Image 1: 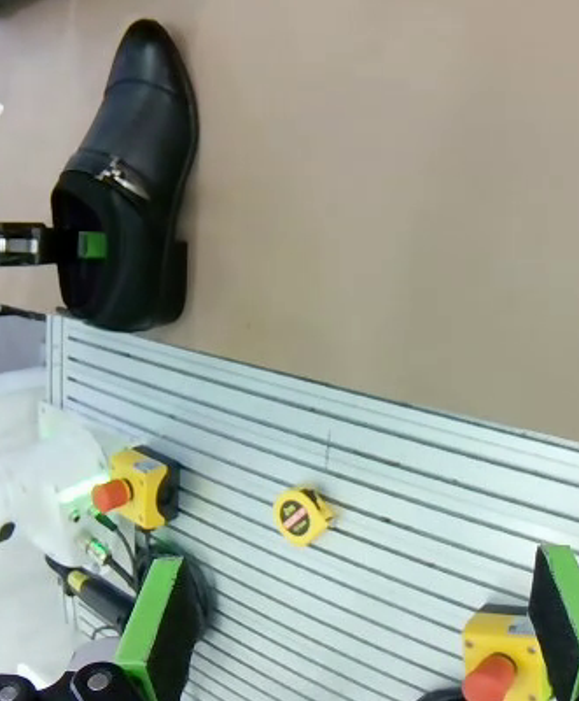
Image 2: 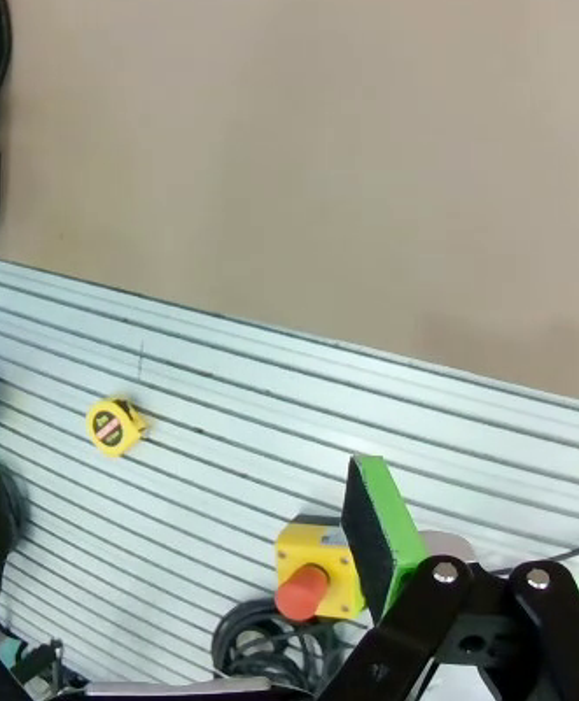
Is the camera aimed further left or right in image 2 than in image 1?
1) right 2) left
1
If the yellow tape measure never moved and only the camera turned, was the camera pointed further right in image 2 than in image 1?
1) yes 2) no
1
